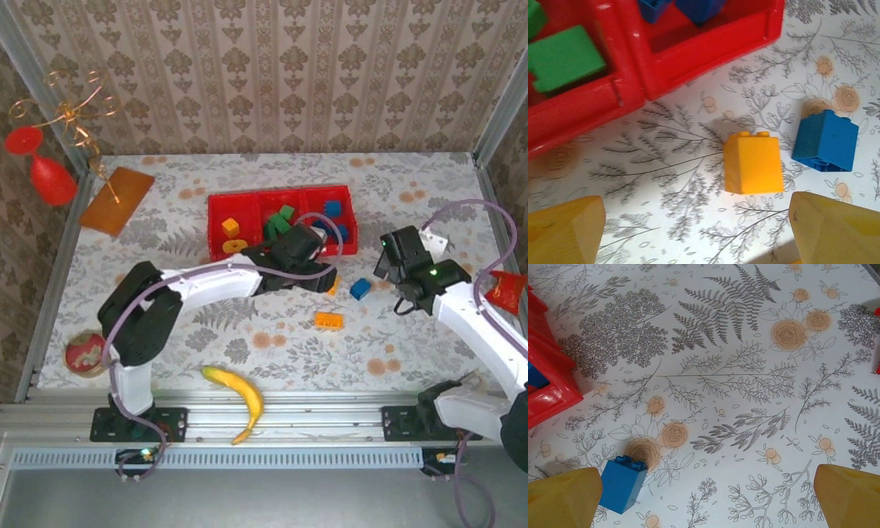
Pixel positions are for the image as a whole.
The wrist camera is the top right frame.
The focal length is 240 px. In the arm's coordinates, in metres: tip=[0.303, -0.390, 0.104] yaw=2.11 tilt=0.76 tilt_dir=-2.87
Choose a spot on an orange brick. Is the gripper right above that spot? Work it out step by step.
Orange brick: at (752, 162)
Going straight down, the gripper lands at: (668, 196)
Error right in the image ≈ 0.053 m
Error up in the image ≈ 0.022 m
Image right, in the arm's axes = (cos(yaw), sin(yaw)) = (cos(2.11), sin(2.11)) = (-0.513, 0.858)
Image up, in the arm's axes = (-sin(yaw), cos(yaw)) = (-0.858, -0.513)
Move = error right · image right + error up · image up = 0.053 · (-0.513, 0.858) + 0.022 · (-0.858, -0.513) = (-0.046, 0.034) m
Target = tip + move = (0.303, -0.390) + (-0.046, 0.034) = (0.257, -0.356) m
Length of the move = √((-0.046)² + 0.034²) = 0.057 m
Lined up (within 0.02 m)? 0.057 ≥ 0.02, so no
